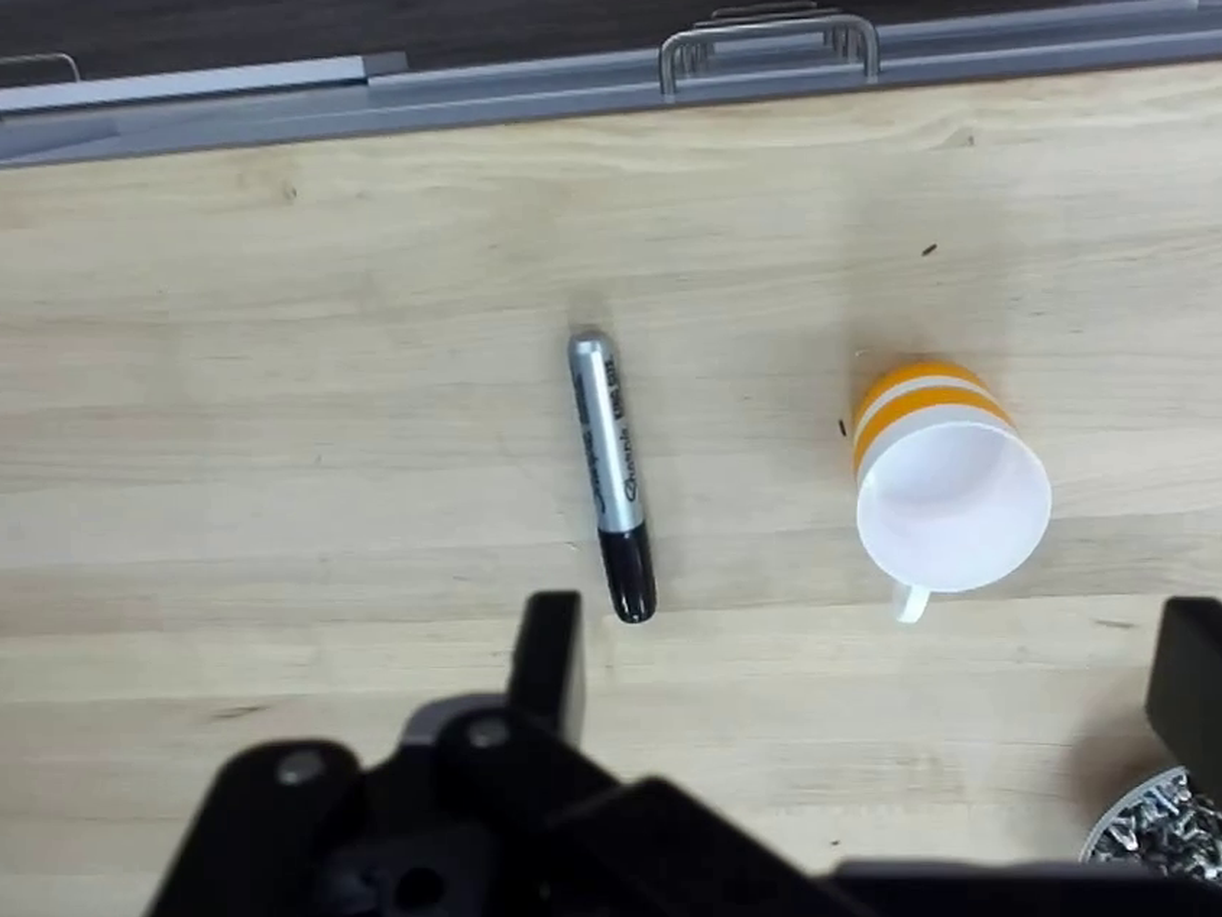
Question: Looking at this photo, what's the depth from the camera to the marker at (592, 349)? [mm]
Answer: approx. 457 mm

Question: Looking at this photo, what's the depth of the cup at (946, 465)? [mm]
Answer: approx. 402 mm

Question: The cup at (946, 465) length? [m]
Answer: approx. 0.099 m

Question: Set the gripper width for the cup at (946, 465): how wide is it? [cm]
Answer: approx. 6.8 cm

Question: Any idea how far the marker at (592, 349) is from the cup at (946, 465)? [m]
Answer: approx. 0.158 m

